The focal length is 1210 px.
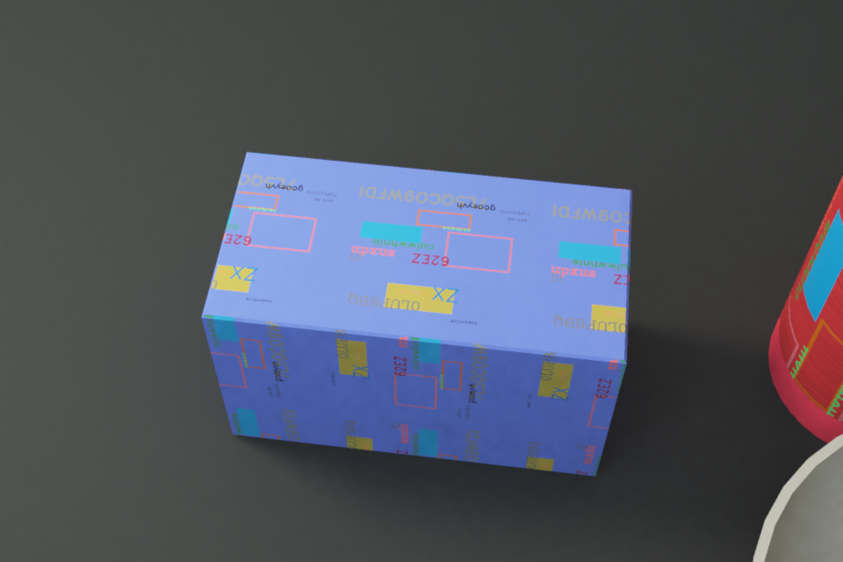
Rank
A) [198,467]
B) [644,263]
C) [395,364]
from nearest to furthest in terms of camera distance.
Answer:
[395,364] < [198,467] < [644,263]

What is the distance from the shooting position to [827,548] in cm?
36.7

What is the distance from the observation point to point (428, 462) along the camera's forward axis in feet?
1.31

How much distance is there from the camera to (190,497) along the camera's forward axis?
39.1 cm

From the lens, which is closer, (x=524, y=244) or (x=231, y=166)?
(x=524, y=244)

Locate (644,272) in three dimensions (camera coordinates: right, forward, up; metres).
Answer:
(0.082, 0.443, 0.003)

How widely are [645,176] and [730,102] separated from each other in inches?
2.17

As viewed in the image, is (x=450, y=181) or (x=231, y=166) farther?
(x=231, y=166)

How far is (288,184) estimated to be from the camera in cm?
37.2

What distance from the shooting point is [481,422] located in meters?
0.38

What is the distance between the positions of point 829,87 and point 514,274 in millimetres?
215

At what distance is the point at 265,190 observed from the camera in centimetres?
37.1

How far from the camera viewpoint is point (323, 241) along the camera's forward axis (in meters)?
0.36

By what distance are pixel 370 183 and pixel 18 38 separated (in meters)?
0.22

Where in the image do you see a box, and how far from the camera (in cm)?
(422,312), 34.5 cm

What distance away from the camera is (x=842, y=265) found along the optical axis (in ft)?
1.15

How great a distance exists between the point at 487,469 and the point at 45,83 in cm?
24.7

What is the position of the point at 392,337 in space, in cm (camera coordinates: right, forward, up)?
(-0.8, 34.1, -1.6)
